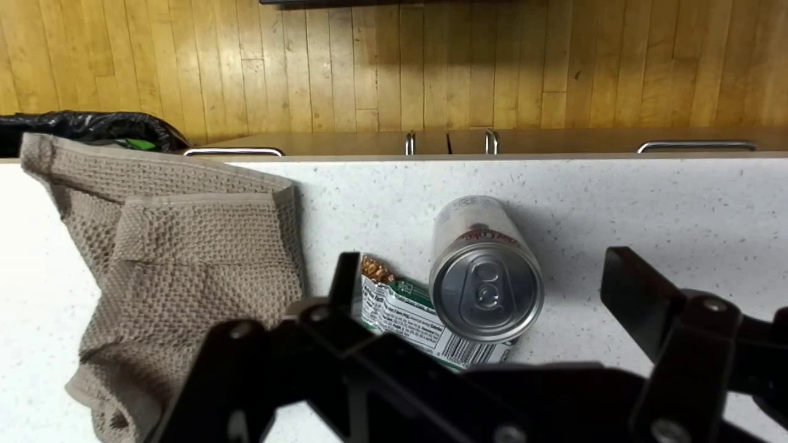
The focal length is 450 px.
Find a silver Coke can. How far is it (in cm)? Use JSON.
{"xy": [485, 272], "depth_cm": 22.3}
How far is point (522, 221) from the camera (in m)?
0.326
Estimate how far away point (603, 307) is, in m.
0.336
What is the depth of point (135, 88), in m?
1.269
